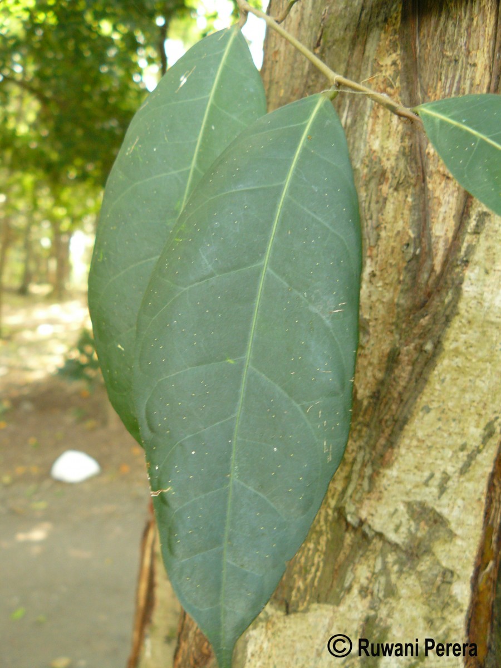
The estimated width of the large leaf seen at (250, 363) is 6.2 centimetres.
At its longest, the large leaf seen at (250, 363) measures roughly 16.3 centimetres.
